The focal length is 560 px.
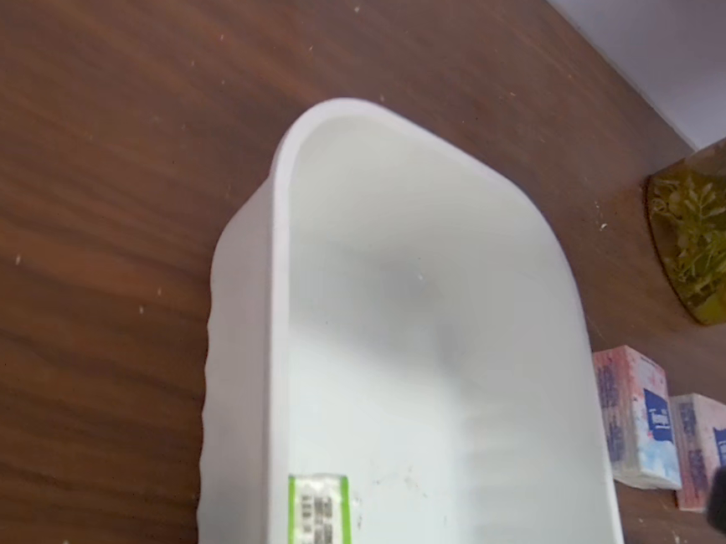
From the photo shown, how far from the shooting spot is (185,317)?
0.20 m

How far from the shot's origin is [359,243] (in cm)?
26.8

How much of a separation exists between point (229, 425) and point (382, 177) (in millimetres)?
113

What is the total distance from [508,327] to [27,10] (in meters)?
0.23

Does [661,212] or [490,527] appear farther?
[661,212]

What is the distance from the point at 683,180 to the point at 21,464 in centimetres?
53.6

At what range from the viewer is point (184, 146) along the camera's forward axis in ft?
0.73

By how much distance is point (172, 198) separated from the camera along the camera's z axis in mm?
211

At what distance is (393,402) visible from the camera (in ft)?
0.85

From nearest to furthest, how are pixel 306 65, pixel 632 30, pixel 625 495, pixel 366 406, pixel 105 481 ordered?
pixel 105 481, pixel 366 406, pixel 306 65, pixel 625 495, pixel 632 30

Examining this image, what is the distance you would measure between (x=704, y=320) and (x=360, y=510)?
420mm

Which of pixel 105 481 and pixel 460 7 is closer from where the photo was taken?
pixel 105 481

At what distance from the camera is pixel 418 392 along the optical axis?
0.895ft

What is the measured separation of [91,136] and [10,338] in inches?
3.00

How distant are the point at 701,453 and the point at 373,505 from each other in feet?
0.91

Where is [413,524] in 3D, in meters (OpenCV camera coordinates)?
(0.020, 0.103, 0.247)

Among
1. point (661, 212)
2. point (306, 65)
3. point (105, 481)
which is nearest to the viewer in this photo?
point (105, 481)

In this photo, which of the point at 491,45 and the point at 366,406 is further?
the point at 491,45

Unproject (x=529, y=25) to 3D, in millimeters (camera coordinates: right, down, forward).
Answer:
(128, -183, 492)

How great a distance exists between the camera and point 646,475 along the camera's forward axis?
1.147ft

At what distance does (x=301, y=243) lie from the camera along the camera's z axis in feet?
0.81

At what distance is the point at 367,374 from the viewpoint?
0.25 meters

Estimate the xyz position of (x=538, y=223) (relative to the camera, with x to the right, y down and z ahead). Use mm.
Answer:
(72, -18, 258)
